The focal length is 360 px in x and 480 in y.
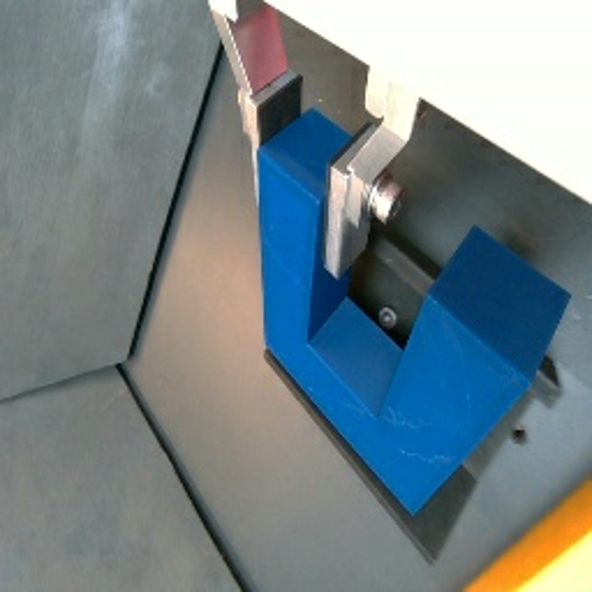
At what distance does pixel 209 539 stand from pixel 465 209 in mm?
266

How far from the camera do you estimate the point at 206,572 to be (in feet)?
0.934

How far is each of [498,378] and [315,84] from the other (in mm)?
188

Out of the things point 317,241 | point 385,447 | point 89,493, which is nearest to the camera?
point 317,241

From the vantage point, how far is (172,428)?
0.330m

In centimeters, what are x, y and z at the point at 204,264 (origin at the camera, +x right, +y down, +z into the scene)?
(-7.0, -1.9, 30.0)

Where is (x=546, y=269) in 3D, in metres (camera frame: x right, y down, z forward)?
(0.123, -0.009, 0.170)

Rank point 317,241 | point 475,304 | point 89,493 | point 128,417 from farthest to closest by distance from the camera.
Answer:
point 128,417 → point 89,493 → point 317,241 → point 475,304

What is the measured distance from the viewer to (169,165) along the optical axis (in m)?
0.297

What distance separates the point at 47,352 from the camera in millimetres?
340

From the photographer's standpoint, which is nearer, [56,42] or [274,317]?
[274,317]

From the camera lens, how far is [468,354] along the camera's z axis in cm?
10.1

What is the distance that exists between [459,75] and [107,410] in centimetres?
36.9

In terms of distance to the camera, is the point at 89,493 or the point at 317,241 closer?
the point at 317,241

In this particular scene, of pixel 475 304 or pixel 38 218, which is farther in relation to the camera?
pixel 38 218

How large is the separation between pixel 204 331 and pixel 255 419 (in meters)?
0.072

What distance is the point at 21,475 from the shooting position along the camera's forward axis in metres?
0.324

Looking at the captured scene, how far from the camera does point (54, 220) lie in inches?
11.94

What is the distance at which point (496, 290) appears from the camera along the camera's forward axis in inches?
4.10

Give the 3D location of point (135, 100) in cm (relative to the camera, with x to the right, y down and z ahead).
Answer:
(-12.1, -11.4, 28.0)

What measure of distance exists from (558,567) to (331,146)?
0.500ft

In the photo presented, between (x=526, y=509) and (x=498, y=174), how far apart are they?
12.7cm

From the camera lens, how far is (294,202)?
129 mm
